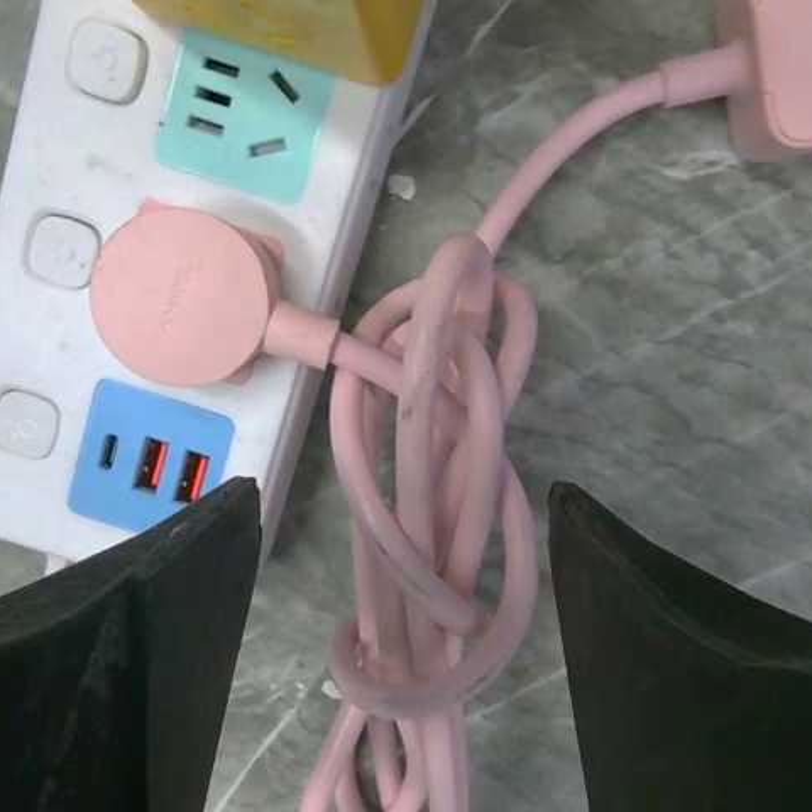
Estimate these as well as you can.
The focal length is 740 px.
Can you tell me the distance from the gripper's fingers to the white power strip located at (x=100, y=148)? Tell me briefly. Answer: It's 10.0 cm.
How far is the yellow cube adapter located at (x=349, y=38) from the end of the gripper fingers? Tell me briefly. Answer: Approximately 8.7 cm.
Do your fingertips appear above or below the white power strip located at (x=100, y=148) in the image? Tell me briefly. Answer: In the image, the fingertips are below the white power strip located at (x=100, y=148).
